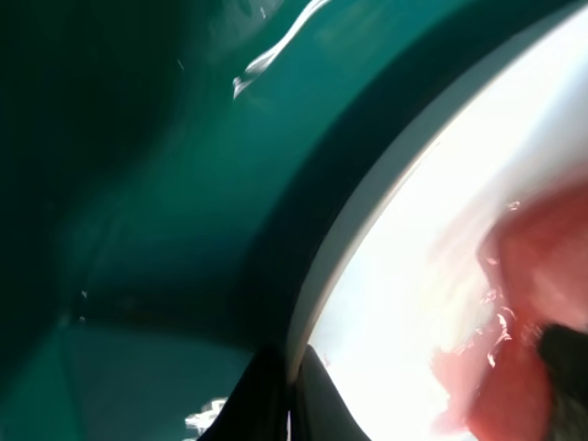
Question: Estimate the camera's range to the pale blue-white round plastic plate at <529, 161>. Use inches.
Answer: ~3.5 in

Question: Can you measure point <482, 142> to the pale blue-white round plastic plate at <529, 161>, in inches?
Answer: ~0.5 in

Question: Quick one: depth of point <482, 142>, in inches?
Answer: ~3.3 in

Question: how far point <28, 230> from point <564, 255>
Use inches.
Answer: ~4.4 in

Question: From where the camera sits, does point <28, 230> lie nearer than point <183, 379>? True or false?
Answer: true

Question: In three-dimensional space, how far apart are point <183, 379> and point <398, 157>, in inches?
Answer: ~2.9 in

